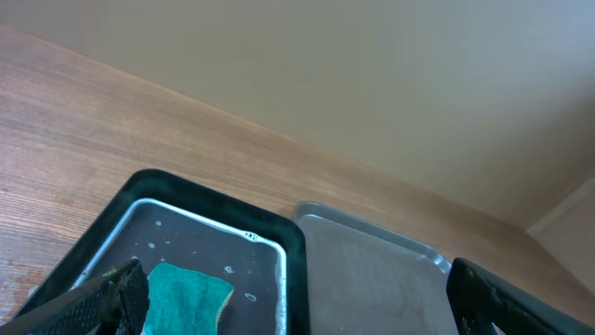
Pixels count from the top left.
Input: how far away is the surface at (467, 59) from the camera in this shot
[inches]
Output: Around 24.4 in.
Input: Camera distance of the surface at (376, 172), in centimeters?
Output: Around 72.1 cm.
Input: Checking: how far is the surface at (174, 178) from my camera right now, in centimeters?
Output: Around 30.7 cm.
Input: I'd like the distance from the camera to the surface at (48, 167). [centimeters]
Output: Around 29.5 cm.
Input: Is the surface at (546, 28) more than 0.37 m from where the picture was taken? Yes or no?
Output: Yes.
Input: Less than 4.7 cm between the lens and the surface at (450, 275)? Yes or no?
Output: No.
